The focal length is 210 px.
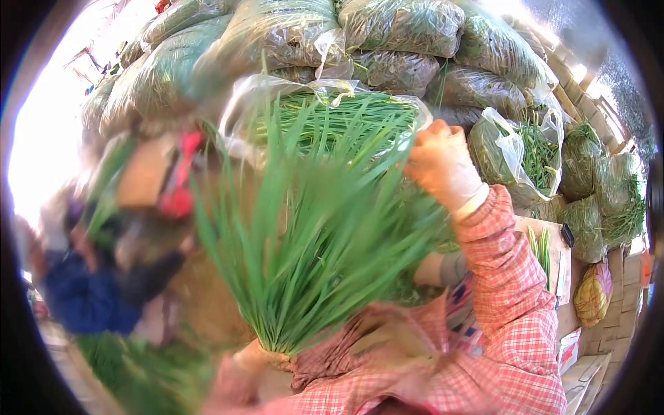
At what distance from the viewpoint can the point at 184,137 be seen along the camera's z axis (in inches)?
30.11

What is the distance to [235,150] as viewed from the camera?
1.765ft

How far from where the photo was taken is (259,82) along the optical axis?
497mm

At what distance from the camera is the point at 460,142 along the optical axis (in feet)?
0.72

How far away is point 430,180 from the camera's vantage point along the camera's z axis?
0.743ft

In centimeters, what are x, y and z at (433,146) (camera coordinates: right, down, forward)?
(10.5, -7.0, 21.4)

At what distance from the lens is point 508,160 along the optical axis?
1.527 ft

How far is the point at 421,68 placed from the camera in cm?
65.8

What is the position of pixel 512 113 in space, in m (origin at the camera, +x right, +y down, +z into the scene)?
(0.876, -0.481, 0.724)

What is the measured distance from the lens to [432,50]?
56.3 cm

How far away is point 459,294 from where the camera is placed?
42.7 cm

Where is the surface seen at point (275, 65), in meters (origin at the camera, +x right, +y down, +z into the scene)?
(-0.227, -0.505, 0.604)
